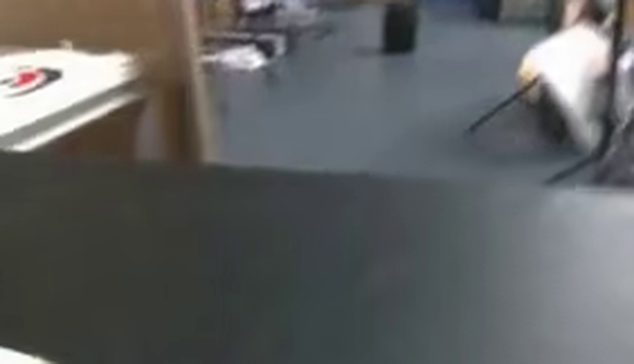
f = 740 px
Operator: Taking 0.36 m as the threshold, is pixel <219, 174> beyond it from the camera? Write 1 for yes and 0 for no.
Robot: 1
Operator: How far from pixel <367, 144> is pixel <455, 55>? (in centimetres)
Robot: I get 210.3 cm.
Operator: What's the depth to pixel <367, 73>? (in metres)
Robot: Depth: 4.770 m.
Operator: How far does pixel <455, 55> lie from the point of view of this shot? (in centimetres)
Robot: The depth is 523.1 cm.
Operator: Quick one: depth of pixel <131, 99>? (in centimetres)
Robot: It's 126.3 cm away.
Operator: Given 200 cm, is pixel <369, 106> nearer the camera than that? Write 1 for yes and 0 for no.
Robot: 0
